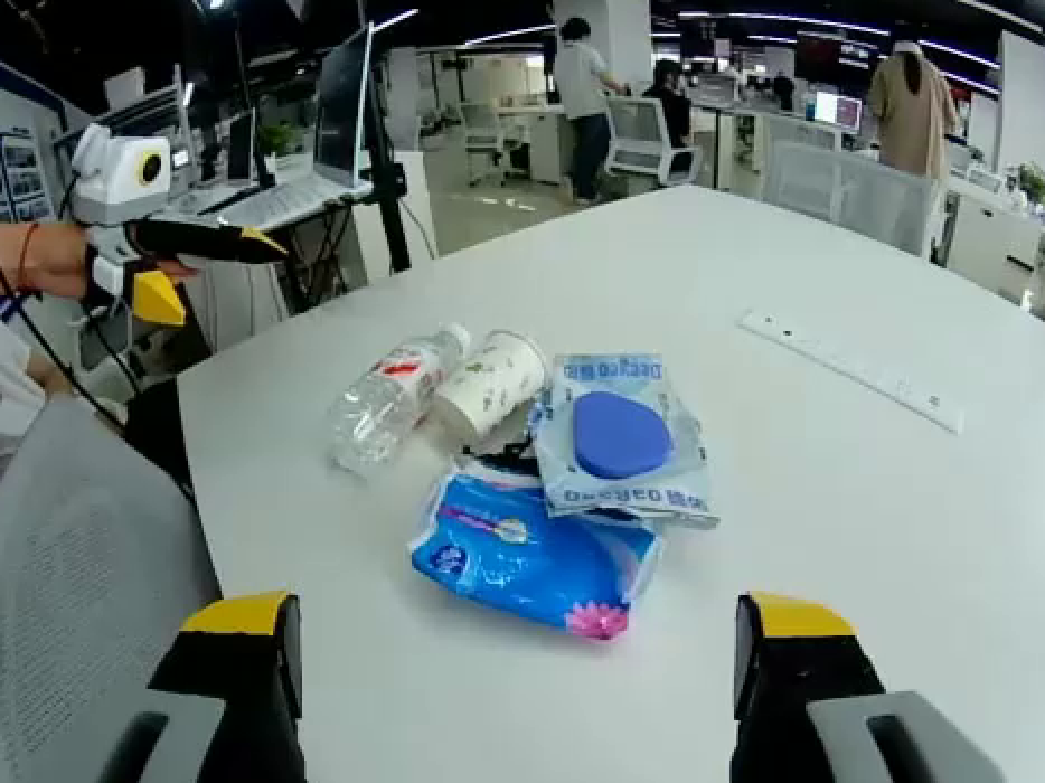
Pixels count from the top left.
1. Does the bottle at [372, 419] measure less than 2.3 centimetres from side to side? Return a boolean.
false
2. Can you tell me whether the blue disc at [620, 437] or the white power strip at [889, 381] is closer to the camera?
the blue disc
3. Which is closest to the camera between the blue pouch at [491, 546] and the bottle at [372, 419]?
the blue pouch
